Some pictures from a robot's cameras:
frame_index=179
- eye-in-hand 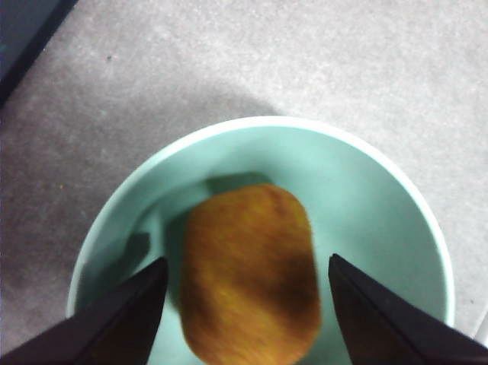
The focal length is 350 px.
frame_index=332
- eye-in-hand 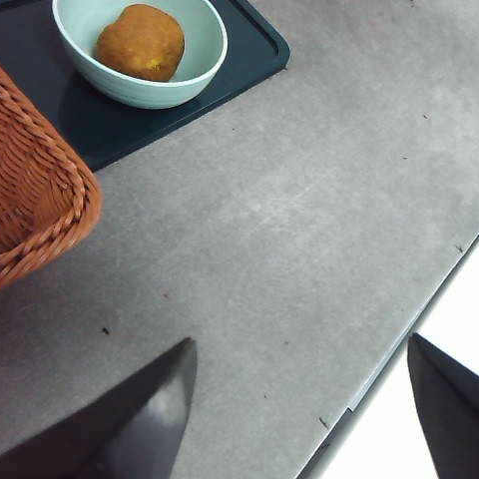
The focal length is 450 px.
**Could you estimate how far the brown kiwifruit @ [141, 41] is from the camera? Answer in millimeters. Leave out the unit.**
332

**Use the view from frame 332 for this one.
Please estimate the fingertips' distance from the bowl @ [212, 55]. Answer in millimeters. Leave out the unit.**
306

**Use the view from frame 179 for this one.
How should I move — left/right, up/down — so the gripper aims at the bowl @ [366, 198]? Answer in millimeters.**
43 right, 19 up

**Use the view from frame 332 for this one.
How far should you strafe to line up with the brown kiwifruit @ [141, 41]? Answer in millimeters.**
120 left

